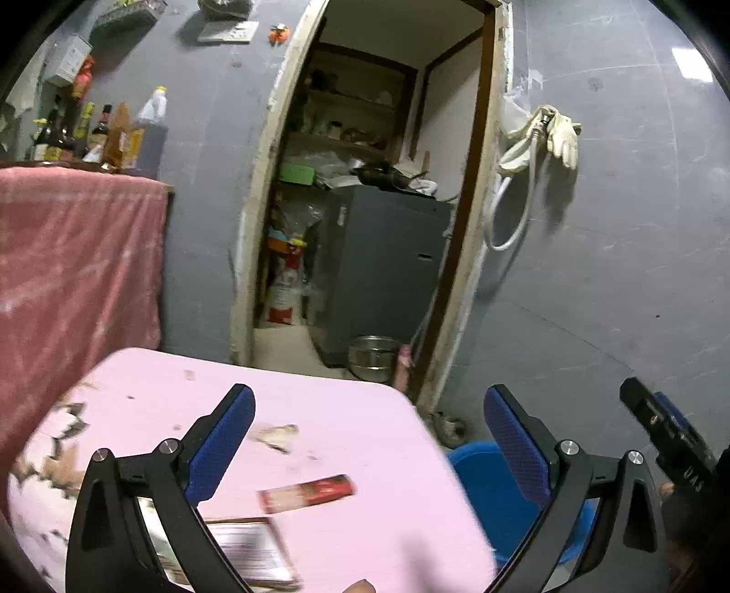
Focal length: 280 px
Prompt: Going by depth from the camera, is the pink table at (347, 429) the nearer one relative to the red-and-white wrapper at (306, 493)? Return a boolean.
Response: False

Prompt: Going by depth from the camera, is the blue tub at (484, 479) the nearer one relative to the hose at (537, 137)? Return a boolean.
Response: True

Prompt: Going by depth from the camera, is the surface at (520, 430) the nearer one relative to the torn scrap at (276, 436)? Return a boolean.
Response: True

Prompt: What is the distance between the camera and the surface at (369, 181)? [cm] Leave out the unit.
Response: 130

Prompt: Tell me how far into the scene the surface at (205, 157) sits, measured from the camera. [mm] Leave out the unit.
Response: 562

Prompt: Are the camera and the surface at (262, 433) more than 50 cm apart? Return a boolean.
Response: False

